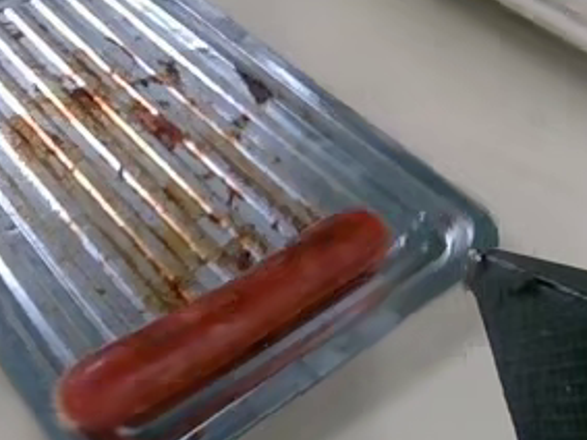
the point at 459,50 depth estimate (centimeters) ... 32.4
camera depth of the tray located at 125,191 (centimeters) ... 25.6
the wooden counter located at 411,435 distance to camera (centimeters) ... not in this picture
